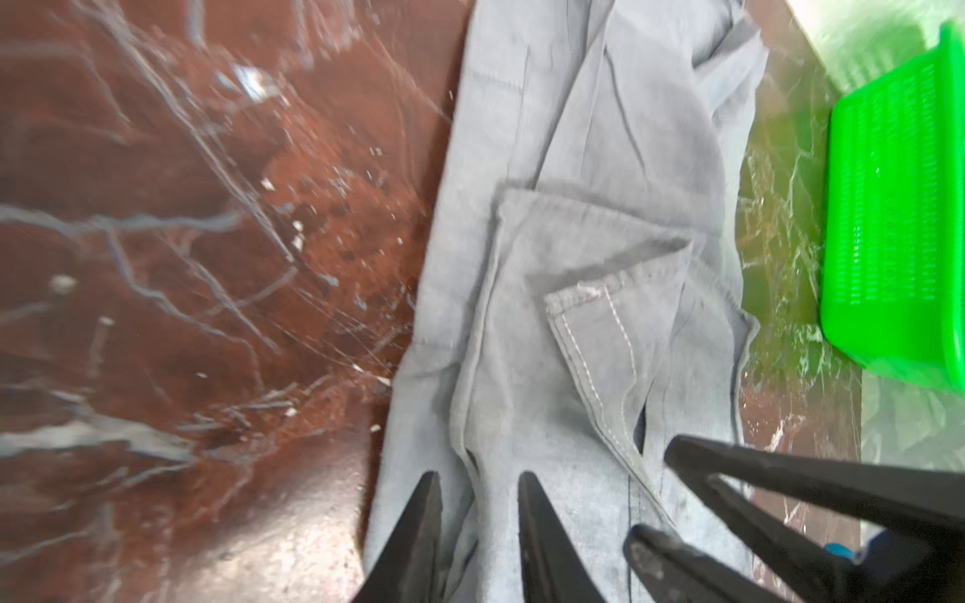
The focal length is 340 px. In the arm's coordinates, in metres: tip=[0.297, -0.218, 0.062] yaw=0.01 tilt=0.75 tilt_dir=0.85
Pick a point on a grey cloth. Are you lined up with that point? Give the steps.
Grey cloth: pixel (584, 325)
Going straight down, the gripper lands at: (418, 448)
Offset right in the image ≈ 0.060 m
Offset up in the image ≈ 0.044 m
Image right, in the arm's axes = (cos(yaw), sin(yaw)) = (cos(0.01), sin(0.01)) = (1.000, 0.010)
Image up, in the arm's axes = (-sin(yaw), cos(yaw)) = (-0.010, 1.000)
Move = offset right × image right + offset up × image up = 0.060 × (1.000, 0.010) + 0.044 × (-0.010, 1.000) = (0.060, 0.045) m
New position = tip + move = (0.297, -0.218) + (0.060, 0.045) = (0.357, -0.173) m
Distance to move = √(0.060² + 0.045²) = 0.075 m
Lined up (within 0.02 m)? 0.075 ≥ 0.02, so no
